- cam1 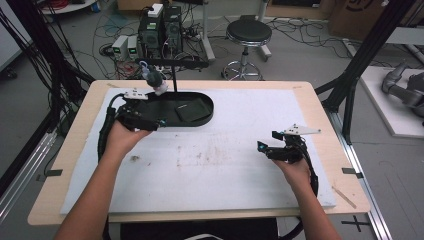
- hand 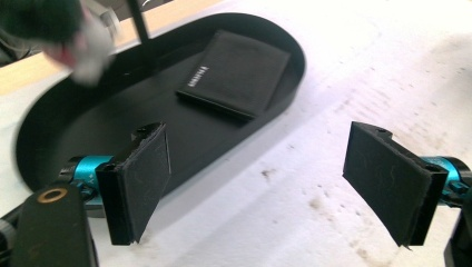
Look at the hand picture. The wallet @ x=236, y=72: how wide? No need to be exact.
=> ~90 mm.
